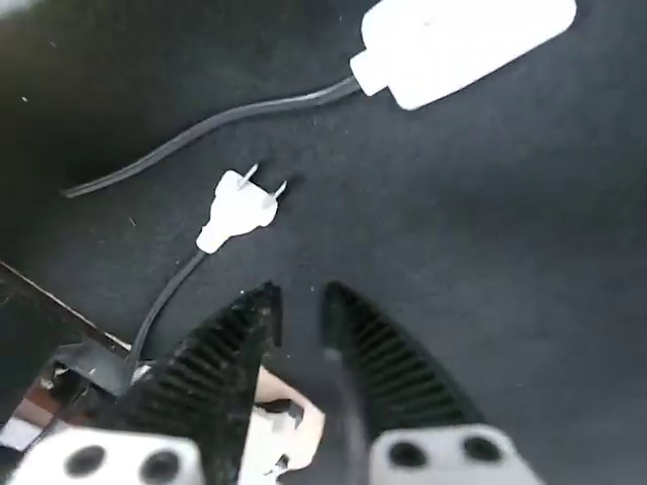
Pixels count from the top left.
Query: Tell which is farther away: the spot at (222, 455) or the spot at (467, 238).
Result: The spot at (467, 238)
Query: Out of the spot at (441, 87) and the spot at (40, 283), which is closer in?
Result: The spot at (441, 87)
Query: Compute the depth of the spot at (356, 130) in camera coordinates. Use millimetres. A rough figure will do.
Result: 161 millimetres
